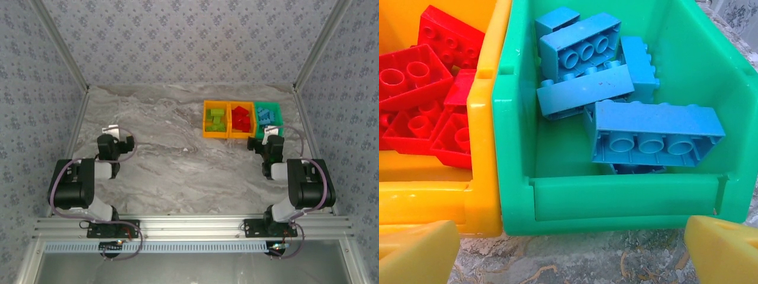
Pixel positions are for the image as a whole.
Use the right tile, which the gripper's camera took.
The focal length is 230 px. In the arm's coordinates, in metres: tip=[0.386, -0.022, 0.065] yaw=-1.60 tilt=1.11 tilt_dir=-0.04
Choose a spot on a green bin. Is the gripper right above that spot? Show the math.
Green bin: pixel (616, 201)
Where the gripper would land: (570, 257)
Gap right in the picture ~ 0.022 m
Gap up in the picture ~ 0.016 m
Picture right, in the arm's axes = (cos(yaw), sin(yaw)) = (cos(-1.60), sin(-1.60)) = (-0.029, -1.000)
Picture up, in the arm's axes = (-sin(yaw), cos(yaw)) = (1.000, -0.029)
Move = gap right * picture right + gap up * picture up = 0.022 * (-0.029, -1.000) + 0.016 * (1.000, -0.029) = (0.015, -0.022) m
Goal = tip + move = (0.386, -0.022) + (0.015, -0.022) = (0.401, -0.044) m
Length of the move = sqrt(0.015**2 + (-0.022)**2) = 0.027 m
Lined up (within 0.02 m)? 0.027 >= 0.02, so no
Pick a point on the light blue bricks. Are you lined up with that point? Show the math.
Light blue bricks: pixel (657, 133)
Where the gripper would land: (570, 257)
Gap right in the picture ~ 0.043 m
Gap up in the picture ~ 0.045 m
Picture right, in the arm's axes = (cos(yaw), sin(yaw)) = (cos(-1.60), sin(-1.60)) = (-0.029, -1.000)
Picture up, in the arm's axes = (-sin(yaw), cos(yaw)) = (1.000, -0.029)
Move = gap right * picture right + gap up * picture up = 0.043 * (-0.029, -1.000) + 0.045 * (1.000, -0.029) = (0.044, -0.044) m
Goal = tip + move = (0.386, -0.022) + (0.044, -0.044) = (0.430, -0.066) m
Length of the move = sqrt(0.044**2 + (-0.044)**2) = 0.062 m
Lined up (within 0.02 m)? 0.062 >= 0.02, so no
